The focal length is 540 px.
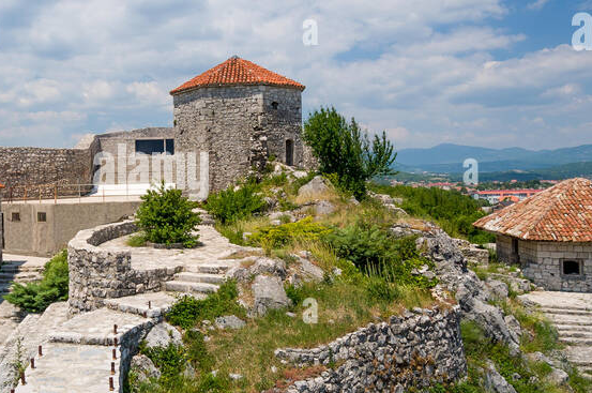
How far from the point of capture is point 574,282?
19.2 meters

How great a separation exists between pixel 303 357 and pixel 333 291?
2.62 m

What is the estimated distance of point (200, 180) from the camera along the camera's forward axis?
2474 cm

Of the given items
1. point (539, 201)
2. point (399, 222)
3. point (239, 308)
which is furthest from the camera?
point (539, 201)

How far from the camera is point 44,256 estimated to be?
19.8 meters

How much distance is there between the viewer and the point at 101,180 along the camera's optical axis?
29.3 metres

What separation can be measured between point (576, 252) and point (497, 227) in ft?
8.05

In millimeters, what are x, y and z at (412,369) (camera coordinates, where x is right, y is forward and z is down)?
(2054, 11191, 3349)

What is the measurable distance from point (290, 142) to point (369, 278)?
45.7 ft

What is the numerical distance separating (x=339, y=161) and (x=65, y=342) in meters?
14.2

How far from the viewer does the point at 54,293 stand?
13285 millimetres

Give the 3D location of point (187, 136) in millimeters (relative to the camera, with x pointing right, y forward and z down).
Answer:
(-5198, 25002, -2812)

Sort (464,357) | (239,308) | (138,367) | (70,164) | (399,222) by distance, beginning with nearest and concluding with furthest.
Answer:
(138,367) → (239,308) → (464,357) → (399,222) → (70,164)

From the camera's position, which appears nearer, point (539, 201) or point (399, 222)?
point (399, 222)

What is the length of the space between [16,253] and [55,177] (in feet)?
20.6

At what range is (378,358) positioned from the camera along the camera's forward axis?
10.3 m

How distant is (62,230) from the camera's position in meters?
19.8

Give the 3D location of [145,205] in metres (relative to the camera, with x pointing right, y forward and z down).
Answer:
(-4.36, 14.91, 0.23)

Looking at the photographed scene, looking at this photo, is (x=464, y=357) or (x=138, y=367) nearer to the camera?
(x=138, y=367)

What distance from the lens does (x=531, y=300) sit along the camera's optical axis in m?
17.8

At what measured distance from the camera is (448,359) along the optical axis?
40.6 feet

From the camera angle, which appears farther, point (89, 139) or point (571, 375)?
point (89, 139)

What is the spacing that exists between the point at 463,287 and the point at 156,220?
7938 mm
